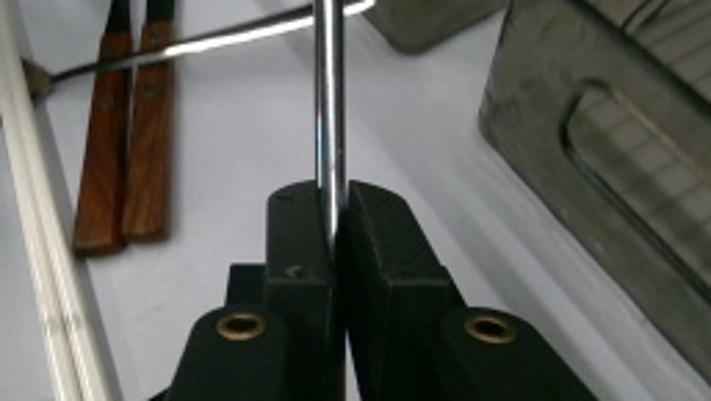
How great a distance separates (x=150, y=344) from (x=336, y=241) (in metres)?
0.117

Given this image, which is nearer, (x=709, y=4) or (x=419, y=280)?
(x=419, y=280)

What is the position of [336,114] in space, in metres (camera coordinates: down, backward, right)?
(-0.014, -0.096, -0.003)

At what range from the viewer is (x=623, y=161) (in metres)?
0.162

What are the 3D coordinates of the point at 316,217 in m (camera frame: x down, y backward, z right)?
(0.002, -0.091, -0.006)

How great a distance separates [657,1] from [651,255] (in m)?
0.108

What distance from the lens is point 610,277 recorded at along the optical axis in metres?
0.195

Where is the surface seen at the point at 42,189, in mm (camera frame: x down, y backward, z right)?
(-4, -206, -115)

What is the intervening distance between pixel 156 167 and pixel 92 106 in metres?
0.041

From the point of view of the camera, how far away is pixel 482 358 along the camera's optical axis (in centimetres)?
6.7

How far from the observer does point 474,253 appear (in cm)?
19.9

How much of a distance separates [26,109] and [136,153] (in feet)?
0.185

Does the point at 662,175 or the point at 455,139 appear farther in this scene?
the point at 455,139

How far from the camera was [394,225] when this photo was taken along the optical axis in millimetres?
88

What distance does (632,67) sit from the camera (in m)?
0.140

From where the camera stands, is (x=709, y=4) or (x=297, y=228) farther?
(x=709, y=4)

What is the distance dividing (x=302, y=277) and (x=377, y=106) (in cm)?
15.9

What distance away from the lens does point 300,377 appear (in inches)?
3.02

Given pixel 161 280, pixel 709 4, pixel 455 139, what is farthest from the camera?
pixel 709 4

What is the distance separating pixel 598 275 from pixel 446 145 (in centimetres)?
6.4

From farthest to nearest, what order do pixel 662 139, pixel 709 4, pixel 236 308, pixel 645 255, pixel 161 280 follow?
pixel 709 4
pixel 161 280
pixel 645 255
pixel 662 139
pixel 236 308

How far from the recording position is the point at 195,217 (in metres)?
0.206

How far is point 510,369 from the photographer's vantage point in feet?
0.216
